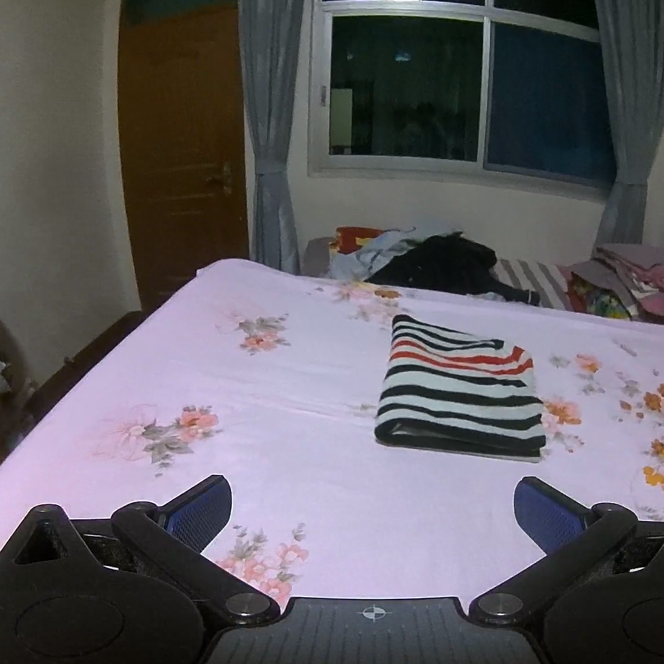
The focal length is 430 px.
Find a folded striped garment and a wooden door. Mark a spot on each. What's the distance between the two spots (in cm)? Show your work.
Folded striped garment: at (459, 390), depth ≈ 57.1 cm
Wooden door: at (179, 151), depth ≈ 186.0 cm
Difference across the image ≈ 166.1 cm
Depth difference = 186.0 - 57.1 = 128.9 cm
Straight-line distance = √(difference across the image² + depth difference²) = √(166.1² + 128.9²) = 210.2 cm
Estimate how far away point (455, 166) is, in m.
1.946
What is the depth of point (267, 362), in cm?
64.7
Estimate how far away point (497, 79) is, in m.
1.691
